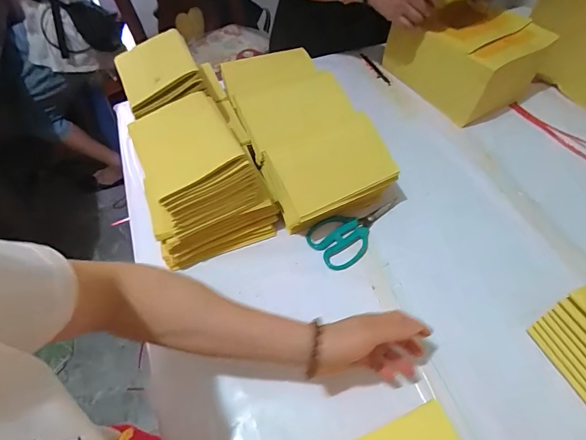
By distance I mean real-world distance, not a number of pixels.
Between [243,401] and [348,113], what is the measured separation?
1.397ft

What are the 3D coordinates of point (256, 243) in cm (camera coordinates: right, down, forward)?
(-5.5, 3.6, 57.2)

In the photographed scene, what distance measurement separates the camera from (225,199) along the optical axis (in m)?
0.49

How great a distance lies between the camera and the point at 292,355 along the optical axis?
0.36m

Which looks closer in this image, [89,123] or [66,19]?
[66,19]

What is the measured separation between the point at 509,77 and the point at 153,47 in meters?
0.67

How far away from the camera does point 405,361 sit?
0.42m

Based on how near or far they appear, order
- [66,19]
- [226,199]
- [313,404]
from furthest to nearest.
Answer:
[66,19]
[226,199]
[313,404]

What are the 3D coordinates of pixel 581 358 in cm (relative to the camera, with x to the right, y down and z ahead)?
(32.0, 15.4, 42.1)

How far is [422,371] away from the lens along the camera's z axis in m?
0.46

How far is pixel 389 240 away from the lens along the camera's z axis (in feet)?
1.86

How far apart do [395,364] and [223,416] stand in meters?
0.20

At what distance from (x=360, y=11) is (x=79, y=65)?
118.6 cm

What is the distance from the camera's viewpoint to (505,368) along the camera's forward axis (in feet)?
1.46

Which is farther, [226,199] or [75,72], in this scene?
[75,72]

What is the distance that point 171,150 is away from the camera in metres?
0.58

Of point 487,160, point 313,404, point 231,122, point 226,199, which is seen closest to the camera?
point 313,404

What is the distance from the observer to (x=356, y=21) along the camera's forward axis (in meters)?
0.76

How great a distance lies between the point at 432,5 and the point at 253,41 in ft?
2.82

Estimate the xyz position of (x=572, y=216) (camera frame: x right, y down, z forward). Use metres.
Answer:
(0.556, -0.007, 0.753)

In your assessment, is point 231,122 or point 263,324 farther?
point 231,122

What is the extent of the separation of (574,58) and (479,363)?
24.30 inches

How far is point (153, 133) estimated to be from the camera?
1.813 feet
